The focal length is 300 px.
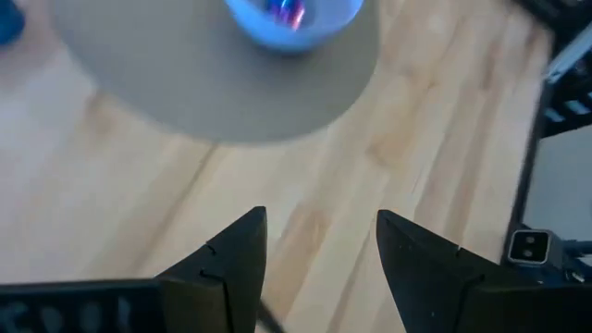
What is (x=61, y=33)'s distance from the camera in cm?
27.8

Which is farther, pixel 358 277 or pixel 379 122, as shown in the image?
pixel 379 122

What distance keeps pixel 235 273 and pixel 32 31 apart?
340 mm

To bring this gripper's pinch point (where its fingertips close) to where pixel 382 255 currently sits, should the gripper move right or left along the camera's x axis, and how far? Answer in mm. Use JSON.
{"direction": "right", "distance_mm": 18}

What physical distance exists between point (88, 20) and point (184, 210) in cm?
20.7

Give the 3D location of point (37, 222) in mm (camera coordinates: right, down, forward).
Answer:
(-212, 44, 241)

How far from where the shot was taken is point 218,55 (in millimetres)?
322

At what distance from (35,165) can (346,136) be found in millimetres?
298

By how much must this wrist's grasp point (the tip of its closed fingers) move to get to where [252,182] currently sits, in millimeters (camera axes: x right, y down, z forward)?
(-57, -5, 195)

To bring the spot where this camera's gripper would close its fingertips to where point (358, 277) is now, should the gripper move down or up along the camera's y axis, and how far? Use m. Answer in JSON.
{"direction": "down", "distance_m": 0.097}

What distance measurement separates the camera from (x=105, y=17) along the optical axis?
29.3cm

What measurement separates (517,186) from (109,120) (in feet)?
1.69

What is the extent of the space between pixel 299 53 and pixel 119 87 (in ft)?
0.64

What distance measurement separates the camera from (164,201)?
10.81 inches

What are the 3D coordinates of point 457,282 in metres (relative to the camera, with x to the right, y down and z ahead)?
(0.033, 0.024, 0.062)

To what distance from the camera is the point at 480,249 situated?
379 mm

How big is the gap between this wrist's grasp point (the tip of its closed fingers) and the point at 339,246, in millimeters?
221

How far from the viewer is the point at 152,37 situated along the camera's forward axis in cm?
30.4

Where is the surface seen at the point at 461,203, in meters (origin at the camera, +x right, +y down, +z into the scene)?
(0.210, 0.044, 0.385)

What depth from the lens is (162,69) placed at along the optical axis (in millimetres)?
300

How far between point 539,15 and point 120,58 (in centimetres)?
66.5

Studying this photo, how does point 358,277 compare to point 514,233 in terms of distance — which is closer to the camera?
point 358,277

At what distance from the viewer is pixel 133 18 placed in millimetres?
302

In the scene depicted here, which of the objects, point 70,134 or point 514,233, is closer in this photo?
point 70,134

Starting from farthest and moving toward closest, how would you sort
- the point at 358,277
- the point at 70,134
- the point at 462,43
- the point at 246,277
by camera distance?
the point at 462,43 → the point at 358,277 → the point at 70,134 → the point at 246,277

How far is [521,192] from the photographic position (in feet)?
1.39

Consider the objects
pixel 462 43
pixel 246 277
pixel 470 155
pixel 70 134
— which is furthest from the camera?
pixel 462 43
